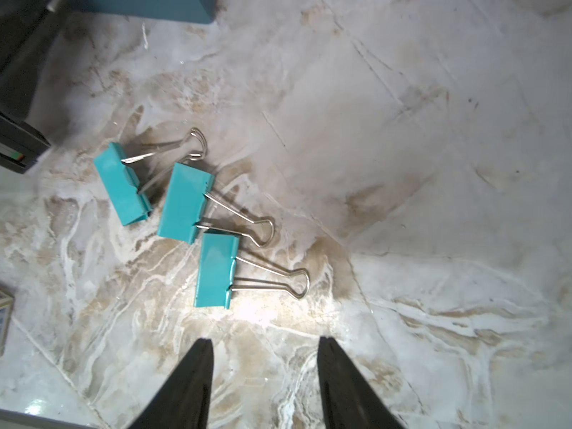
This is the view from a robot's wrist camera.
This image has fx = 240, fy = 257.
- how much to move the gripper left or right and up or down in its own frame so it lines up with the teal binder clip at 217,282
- left by 3.6 cm, down by 2.9 cm
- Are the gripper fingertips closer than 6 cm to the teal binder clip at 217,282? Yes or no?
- no
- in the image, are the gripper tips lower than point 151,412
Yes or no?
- no
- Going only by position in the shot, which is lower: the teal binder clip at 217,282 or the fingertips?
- the fingertips
